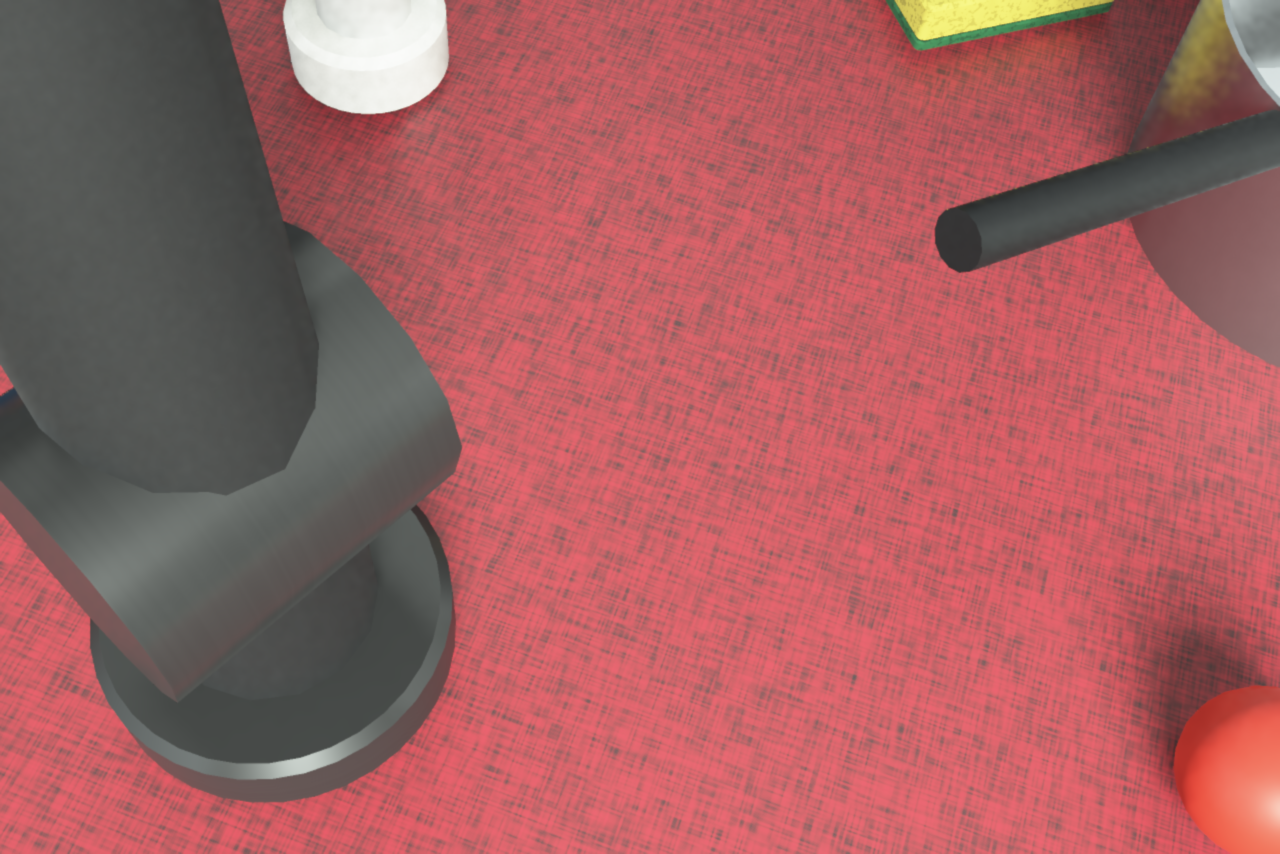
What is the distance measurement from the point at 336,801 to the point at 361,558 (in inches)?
3.82

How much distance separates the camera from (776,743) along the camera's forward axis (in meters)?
0.506

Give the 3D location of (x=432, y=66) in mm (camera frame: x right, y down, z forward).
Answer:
(-96, -166, 642)

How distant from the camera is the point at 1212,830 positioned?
0.474 metres

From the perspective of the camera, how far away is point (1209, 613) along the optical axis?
1.790ft

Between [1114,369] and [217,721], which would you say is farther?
[1114,369]

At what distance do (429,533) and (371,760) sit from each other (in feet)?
0.267

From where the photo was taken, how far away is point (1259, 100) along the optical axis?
0.538 meters

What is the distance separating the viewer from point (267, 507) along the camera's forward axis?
359mm

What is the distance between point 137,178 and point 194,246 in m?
0.024

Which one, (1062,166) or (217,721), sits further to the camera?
(1062,166)

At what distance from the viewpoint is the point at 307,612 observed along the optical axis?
42.5 cm

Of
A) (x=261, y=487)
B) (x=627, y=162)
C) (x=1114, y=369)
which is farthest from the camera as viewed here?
(x=627, y=162)

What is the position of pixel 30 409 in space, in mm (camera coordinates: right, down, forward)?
(-147, -4, 336)

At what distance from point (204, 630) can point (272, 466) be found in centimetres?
4.6

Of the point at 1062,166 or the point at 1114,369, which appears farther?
the point at 1062,166

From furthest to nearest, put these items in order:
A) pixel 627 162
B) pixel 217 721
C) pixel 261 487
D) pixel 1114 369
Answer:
pixel 627 162 > pixel 1114 369 > pixel 217 721 > pixel 261 487

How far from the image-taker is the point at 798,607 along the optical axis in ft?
1.754

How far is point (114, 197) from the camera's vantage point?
0.870 feet

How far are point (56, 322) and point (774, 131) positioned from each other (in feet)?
1.418

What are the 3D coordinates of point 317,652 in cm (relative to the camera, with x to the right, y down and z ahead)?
(-10.4, 7.3, 45.1)

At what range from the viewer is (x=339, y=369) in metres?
0.368

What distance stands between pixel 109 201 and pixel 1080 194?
326 mm
